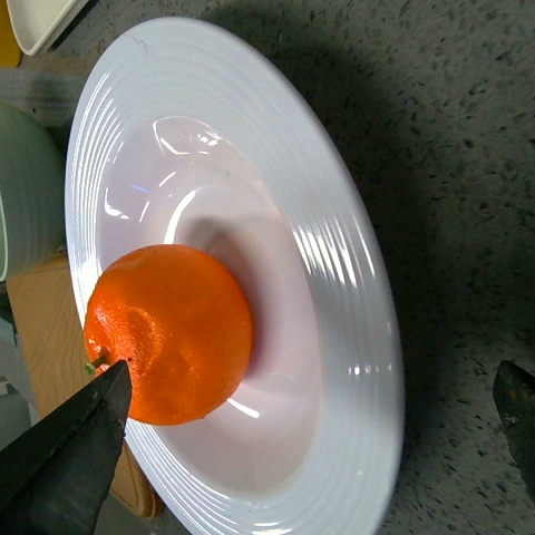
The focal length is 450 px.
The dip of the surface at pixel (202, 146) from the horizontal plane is 47 degrees.
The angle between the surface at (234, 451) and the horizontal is 37 degrees.
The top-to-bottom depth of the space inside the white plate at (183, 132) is 3 cm.
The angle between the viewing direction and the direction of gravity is 50 degrees.
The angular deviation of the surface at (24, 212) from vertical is 16 degrees.
